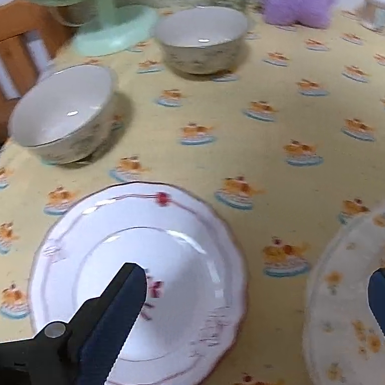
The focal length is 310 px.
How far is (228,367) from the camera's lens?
202 millimetres

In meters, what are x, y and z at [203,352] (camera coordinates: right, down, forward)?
(0.003, 0.106, 0.187)

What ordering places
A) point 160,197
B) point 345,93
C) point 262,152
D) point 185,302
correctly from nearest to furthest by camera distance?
point 185,302, point 160,197, point 262,152, point 345,93

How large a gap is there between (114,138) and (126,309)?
0.279 metres

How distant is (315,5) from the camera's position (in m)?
0.412

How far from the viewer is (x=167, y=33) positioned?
373 millimetres

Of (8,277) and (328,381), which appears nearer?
(328,381)

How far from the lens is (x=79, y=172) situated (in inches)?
12.95

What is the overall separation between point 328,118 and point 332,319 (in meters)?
0.239

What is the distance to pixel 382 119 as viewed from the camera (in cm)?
31.5

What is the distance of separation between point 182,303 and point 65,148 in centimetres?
17.4

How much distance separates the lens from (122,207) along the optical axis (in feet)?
0.875

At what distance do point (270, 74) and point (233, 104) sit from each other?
0.263 feet

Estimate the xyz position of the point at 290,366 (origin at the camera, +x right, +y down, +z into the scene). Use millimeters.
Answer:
(66, 130, 195)

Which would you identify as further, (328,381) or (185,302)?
(185,302)

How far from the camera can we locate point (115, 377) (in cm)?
18.8

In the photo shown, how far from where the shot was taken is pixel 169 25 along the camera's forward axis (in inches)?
14.80
